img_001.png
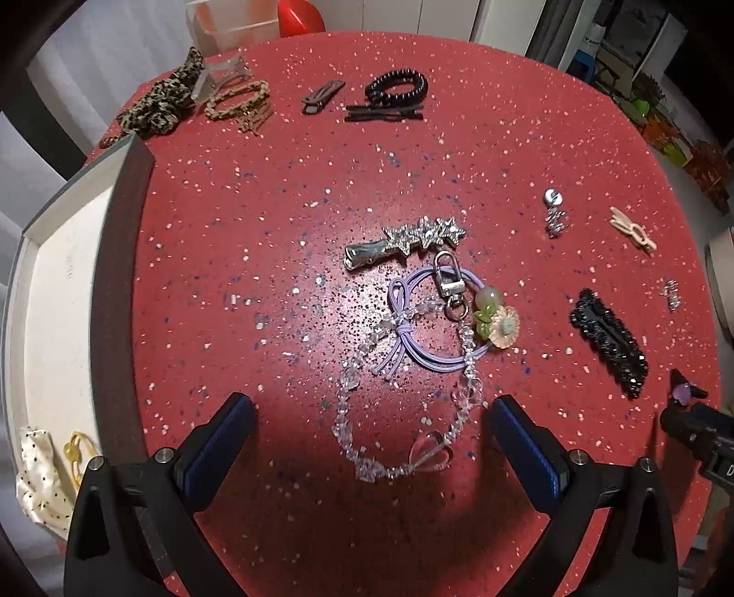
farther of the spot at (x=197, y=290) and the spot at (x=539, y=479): the spot at (x=197, y=290)
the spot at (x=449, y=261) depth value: 5.4 inches
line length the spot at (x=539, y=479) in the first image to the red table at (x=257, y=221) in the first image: 6.7 inches
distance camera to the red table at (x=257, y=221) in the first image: 5.6 inches
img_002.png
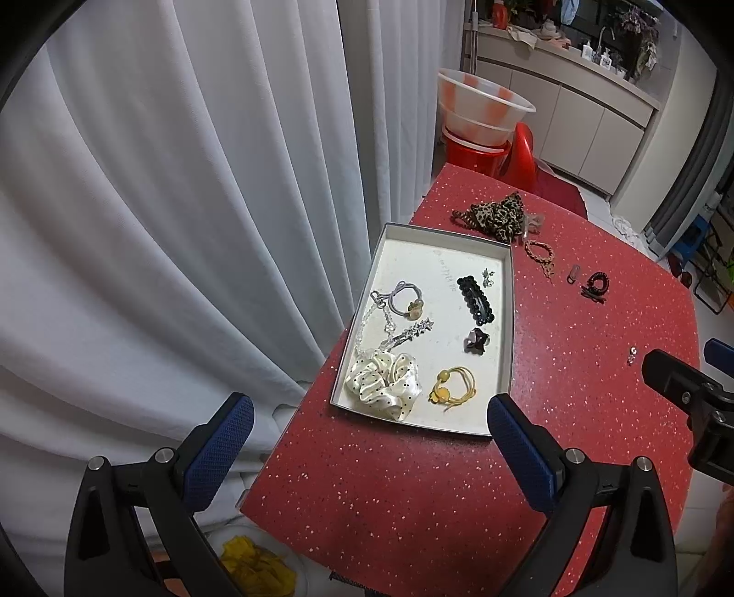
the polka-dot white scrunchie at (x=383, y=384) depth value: 12.2 inches
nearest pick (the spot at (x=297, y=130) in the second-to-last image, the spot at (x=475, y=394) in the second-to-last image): the spot at (x=475, y=394) in the second-to-last image
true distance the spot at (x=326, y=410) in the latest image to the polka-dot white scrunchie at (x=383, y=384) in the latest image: 3.5 inches
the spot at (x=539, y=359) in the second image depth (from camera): 13.9 inches
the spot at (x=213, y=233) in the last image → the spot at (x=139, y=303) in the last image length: 5.6 inches
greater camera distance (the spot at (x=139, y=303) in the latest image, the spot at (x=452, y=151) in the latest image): the spot at (x=452, y=151) in the latest image
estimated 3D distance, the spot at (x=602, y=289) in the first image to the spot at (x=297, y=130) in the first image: 9.1 inches
